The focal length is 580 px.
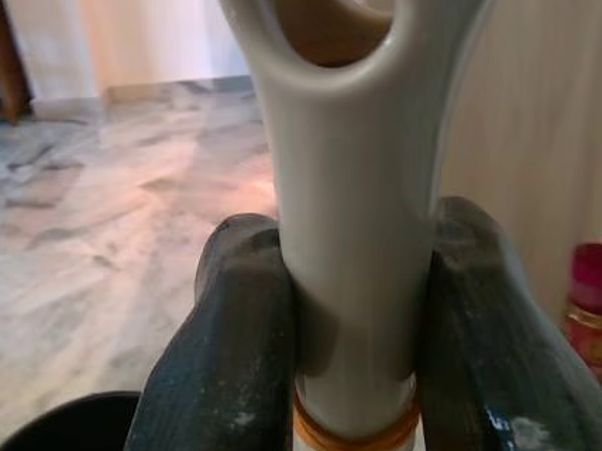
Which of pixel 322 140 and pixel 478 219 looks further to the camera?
pixel 478 219

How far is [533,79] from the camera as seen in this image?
92.4 cm

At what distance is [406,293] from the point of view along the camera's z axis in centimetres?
7.6

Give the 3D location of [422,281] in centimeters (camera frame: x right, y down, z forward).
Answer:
(1.6, 0.7, 7.8)

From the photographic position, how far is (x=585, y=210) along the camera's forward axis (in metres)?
1.055

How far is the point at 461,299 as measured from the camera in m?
0.073

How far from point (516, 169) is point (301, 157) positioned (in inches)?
40.28

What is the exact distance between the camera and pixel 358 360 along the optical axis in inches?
3.24

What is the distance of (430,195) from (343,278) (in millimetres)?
15

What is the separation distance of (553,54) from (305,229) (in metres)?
0.963

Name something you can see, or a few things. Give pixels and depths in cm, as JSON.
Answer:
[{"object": "cream broom handle", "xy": [357, 154], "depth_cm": 6.4}]

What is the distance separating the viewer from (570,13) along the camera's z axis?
874 mm

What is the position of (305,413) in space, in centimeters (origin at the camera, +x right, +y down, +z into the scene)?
(0.1, 3.0, 9.2)

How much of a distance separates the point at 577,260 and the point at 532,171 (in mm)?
177

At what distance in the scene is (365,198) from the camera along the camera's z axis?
0.067m

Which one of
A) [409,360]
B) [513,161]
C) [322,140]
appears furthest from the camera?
[513,161]

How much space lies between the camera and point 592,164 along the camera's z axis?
1.002 meters

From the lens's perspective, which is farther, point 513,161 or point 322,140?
point 513,161
